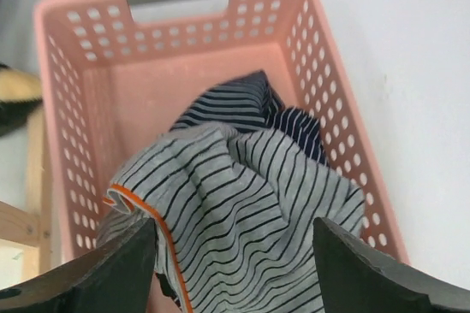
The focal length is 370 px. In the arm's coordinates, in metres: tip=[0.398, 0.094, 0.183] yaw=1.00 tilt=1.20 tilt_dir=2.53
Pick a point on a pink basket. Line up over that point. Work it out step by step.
Pink basket: at (127, 70)
Spot straight below the gripper: (215, 262)
Offset right in the picture ≈ -0.084 m
Offset up in the picture ≈ 0.170 m
Picture right, in the arm's axes = (cos(yaw), sin(yaw)) = (cos(1.00), sin(1.00)) = (0.540, 0.841)
Picture up, in the arm's axes = (-sin(yaw), cos(yaw)) = (-0.841, 0.540)
Move = offset right × picture right + offset up × picture up = -0.084 × (0.540, 0.841) + 0.170 × (-0.841, 0.540) = (-0.188, 0.021) m
Target = tip + move = (0.398, 0.094) + (-0.188, 0.021) = (0.210, 0.115) m
Distance to move = √((-0.188)² + 0.021²) = 0.189 m
Lined up to begin with (within 0.02 m)? 0.189 ≥ 0.02, so no
